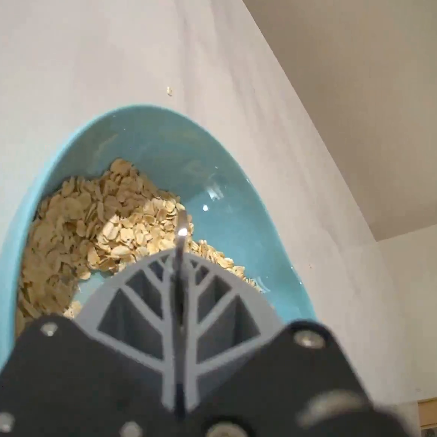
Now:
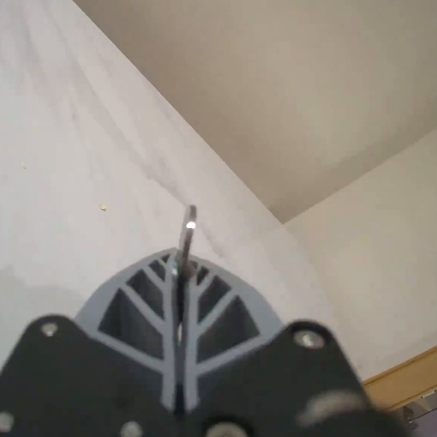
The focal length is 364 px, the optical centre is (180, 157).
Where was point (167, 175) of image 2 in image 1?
[330, 218]
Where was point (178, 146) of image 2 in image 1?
[329, 181]
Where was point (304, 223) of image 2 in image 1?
[395, 247]
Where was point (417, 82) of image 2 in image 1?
out of view
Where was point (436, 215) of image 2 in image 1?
out of view
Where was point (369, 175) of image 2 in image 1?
out of view
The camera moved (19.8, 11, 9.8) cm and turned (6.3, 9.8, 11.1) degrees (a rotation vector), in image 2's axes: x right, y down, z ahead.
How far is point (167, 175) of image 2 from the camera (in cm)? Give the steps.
In image 1: (330, 218)
Lens distortion: small
With the camera's turn undone = (330, 218) rotated by (-6.3, -9.8, -11.1) degrees = (276, 232)
Disparity in x = 276 - 167 = 109 px
Pixels from centre = 276 - 180 = 96 px
Depth = (focal length · move right - pixels from centre · move ahead) / disparity = (364 · 19.8 - 96 · 9.8) / 109 = (7207.2 - 940.8) / 109 = 6266.4 / 109 = 57.5 cm
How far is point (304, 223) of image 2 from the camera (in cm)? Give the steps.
In image 1: (395, 247)
Lens distortion: too large to triangulate
Depth by eye ≈ 130.2 cm
